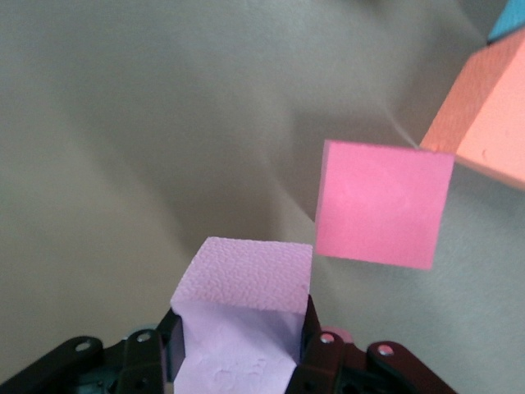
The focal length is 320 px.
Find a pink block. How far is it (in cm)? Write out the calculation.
Pixel: (383, 193)
Edge pixels: (319, 196), (441, 212)
Size in the image = sqrt((441 - 319)**2 + (212 - 196)**2) = 123 px
True size ~ 6.0 cm
Depth = focal length * true size / size in the image = 320 * 6.0 / 123 = 15.6 cm
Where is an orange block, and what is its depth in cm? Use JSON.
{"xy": [478, 125], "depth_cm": 14.5}
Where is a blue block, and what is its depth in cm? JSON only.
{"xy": [511, 20], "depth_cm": 16.9}
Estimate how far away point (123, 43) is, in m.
0.221
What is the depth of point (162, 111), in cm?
22.7
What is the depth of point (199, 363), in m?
0.137
